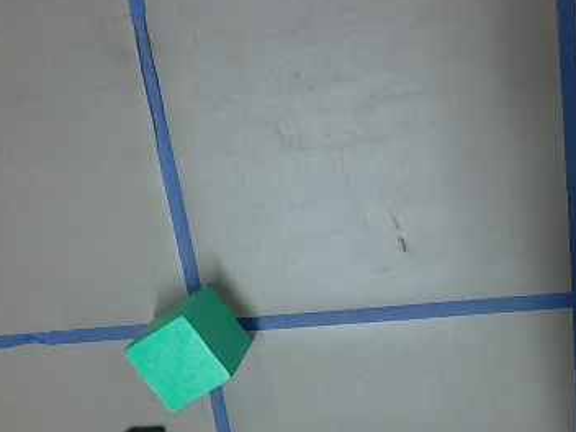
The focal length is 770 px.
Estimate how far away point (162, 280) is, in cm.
49.5
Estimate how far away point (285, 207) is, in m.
0.466
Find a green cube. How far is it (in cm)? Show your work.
Position in the image: (193, 346)
Edges: (147, 384), (232, 315)
Size in pixels = √((232 - 147)² + (384 - 315)²) = 109 px
Physical size ≈ 6.6 cm
Depth = focal length · physical size / size in pixels = 770 · 6.6 / 109 = 46.6 cm
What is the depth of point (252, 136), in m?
0.455
